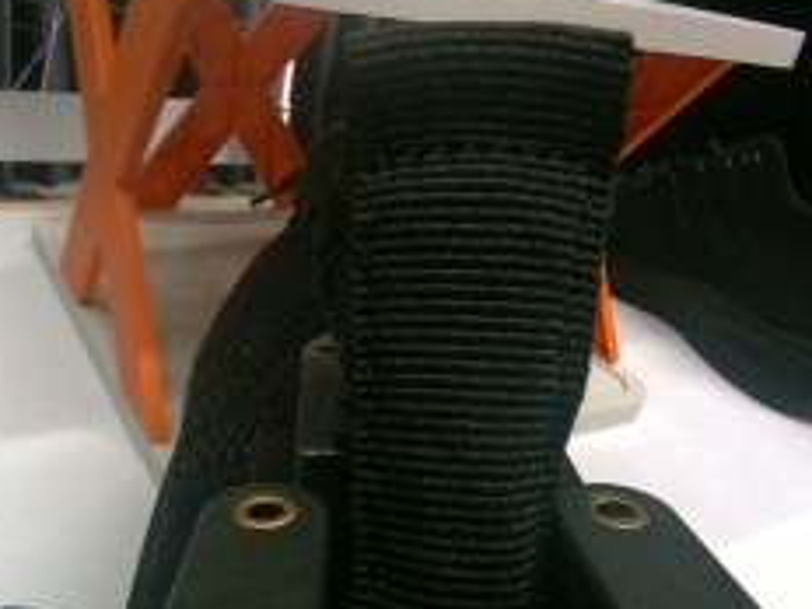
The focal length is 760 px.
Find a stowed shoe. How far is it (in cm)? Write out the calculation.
Position in the image: (782, 278)
Endpoints: (734, 384), (789, 175)
Apparent span = sqrt((789 - 734)^2 + (384 - 175)^2) = 216 px
True span ≈ 11.5 cm
Distance from the camera = focal length * true span / apparent span = 760 * 11.5 / 216 = 40.5 cm
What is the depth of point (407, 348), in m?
0.075
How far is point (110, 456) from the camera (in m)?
0.274
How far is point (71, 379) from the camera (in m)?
0.313
